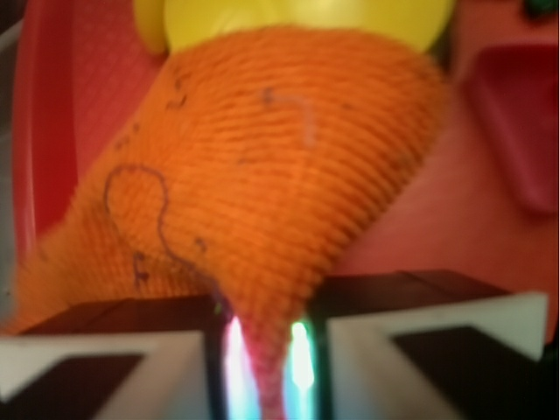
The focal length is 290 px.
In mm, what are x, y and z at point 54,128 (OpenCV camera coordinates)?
(-81, -33, 105)

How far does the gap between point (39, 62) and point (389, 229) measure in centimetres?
14.6

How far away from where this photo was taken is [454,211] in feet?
0.277

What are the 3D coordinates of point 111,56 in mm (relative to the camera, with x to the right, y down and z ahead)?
(-64, -66, 115)

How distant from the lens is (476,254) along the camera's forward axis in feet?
0.269

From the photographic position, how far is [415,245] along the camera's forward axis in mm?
86

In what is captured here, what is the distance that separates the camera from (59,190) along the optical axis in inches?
3.94

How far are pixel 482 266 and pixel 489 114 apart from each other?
4.5 cm

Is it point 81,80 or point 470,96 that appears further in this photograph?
point 81,80

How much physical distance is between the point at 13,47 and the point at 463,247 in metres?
0.228

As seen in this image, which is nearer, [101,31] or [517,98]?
[517,98]

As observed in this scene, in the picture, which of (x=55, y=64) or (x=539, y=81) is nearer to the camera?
(x=539, y=81)

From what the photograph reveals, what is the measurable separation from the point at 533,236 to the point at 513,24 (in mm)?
73

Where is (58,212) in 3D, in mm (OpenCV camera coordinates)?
(-73, -1, 97)

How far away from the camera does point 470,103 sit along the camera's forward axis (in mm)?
86

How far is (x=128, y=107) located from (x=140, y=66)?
0.017 meters

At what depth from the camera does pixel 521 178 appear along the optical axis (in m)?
0.076

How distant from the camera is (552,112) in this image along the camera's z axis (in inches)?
2.85

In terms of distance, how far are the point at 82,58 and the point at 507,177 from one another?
16.6cm

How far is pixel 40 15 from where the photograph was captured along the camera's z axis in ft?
0.364

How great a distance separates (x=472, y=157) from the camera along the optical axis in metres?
0.085
